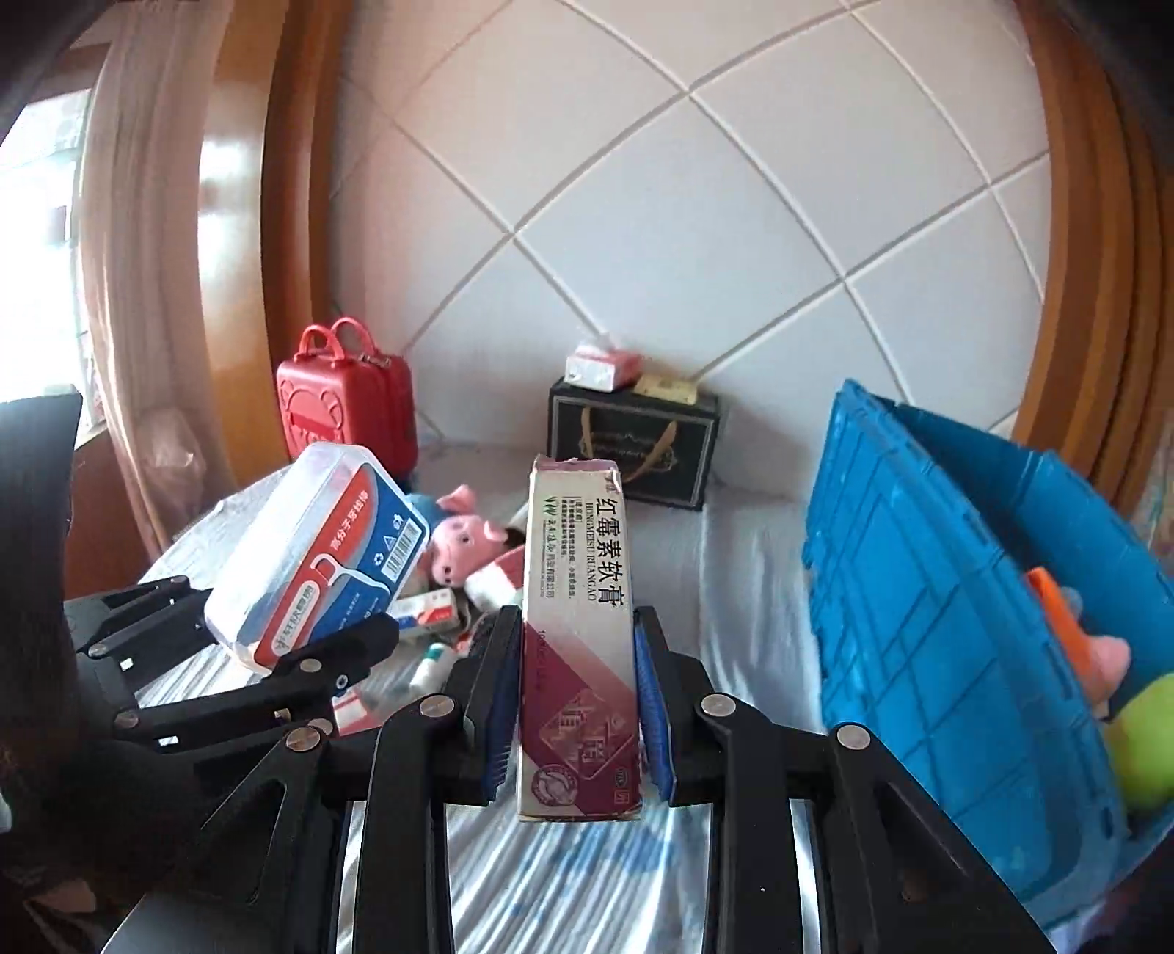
the black gift bag camera distance: 712 mm
width (the ointment box): 25 mm
deeper of the ointment box and the blue crate: the blue crate
distance between the ointment box at [577, 638] and the blue crate at [954, 588]: 231 mm
depth to the striped cloth: 581 mm
